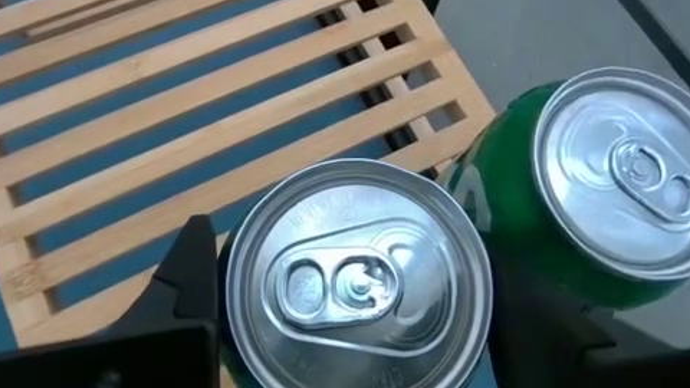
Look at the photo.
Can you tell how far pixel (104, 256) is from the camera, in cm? 21.2 centimetres
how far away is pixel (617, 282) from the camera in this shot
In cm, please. 10.9 centimetres
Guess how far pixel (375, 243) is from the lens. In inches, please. 4.0 inches
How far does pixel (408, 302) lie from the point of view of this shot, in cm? 9.9 centimetres
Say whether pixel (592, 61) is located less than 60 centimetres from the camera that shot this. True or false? False
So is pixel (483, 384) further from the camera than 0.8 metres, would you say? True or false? False
